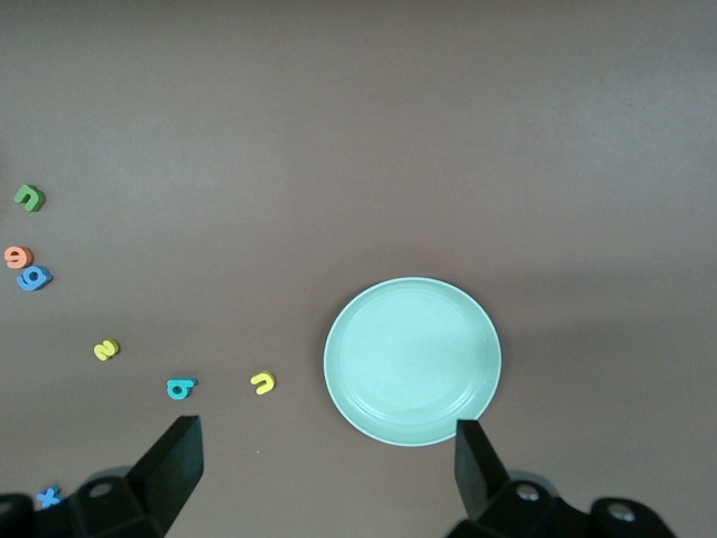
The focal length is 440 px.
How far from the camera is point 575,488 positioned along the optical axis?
1.731ft

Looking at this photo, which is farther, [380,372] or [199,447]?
[380,372]

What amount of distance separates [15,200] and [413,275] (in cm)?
45.9

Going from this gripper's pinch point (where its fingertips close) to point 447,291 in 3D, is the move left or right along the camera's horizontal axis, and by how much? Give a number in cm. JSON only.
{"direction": "right", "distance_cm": 10.6}

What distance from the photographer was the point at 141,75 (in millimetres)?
469

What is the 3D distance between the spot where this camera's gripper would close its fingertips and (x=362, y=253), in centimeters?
33.8

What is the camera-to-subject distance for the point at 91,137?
0.479 meters

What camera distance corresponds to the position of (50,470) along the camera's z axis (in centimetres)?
54.2

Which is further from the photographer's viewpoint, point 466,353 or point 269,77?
point 466,353

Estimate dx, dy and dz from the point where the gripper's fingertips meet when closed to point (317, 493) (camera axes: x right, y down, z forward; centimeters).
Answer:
(-4.4, 21.8, 37.4)

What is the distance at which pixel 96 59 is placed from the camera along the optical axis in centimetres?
46.8

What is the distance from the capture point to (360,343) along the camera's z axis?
19.76 inches

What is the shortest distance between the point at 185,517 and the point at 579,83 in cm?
69.6

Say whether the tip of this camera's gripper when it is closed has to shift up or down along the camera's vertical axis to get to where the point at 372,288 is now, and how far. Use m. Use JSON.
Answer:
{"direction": "up", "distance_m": 0.041}

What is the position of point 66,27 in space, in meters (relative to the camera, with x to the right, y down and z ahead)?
(-0.318, -0.263, 0.464)

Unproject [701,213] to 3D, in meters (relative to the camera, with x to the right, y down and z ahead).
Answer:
(0.379, -0.064, 0.478)

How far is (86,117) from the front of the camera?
0.476 metres

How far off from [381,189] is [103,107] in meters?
0.320

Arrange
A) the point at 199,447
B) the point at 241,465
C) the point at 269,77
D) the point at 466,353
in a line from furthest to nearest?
the point at 241,465 > the point at 466,353 > the point at 269,77 > the point at 199,447

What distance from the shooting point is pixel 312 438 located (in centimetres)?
52.7

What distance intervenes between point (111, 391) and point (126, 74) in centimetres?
36.9

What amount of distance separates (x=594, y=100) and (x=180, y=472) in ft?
1.685

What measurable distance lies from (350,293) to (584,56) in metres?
0.359

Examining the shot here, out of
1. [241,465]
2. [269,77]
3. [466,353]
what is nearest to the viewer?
[269,77]

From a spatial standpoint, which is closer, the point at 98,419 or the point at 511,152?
the point at 511,152

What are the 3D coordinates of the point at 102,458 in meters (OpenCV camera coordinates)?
(-0.324, 0.236, 0.538)

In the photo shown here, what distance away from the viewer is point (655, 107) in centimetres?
46.3
